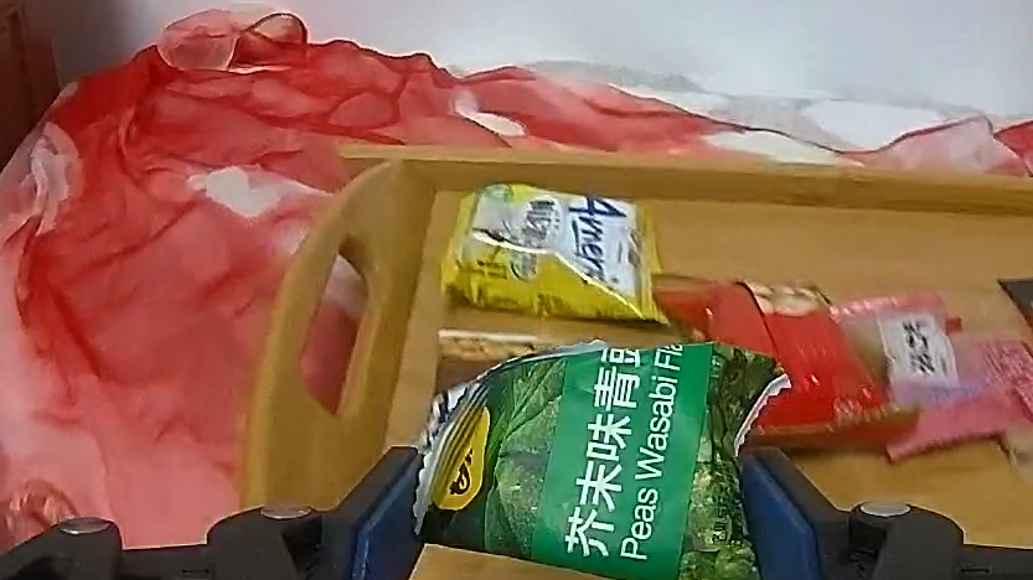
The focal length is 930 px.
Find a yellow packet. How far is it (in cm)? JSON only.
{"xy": [531, 249], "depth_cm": 33.1}
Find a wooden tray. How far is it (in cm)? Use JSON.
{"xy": [895, 227], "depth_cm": 40.5}
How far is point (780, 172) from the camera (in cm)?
41.0
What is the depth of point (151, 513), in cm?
24.9
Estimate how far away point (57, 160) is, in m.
0.452
